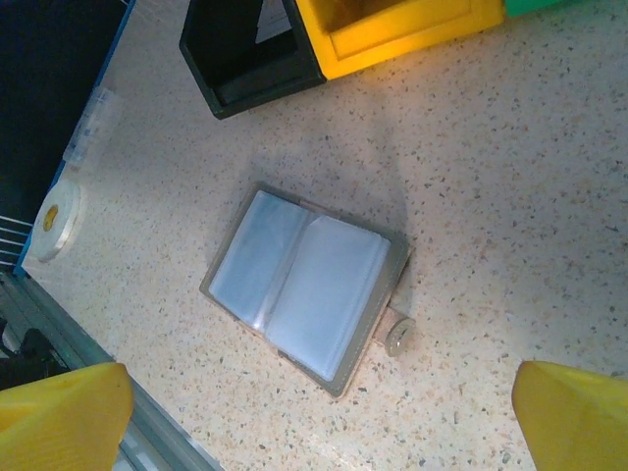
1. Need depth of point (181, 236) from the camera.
roughly 37.8 centimeters
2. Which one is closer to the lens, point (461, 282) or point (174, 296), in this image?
point (461, 282)
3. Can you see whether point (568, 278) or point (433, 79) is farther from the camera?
point (433, 79)
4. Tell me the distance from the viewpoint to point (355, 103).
roughly 29.4 centimeters
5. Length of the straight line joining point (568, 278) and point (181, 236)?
roughly 32.1 centimeters
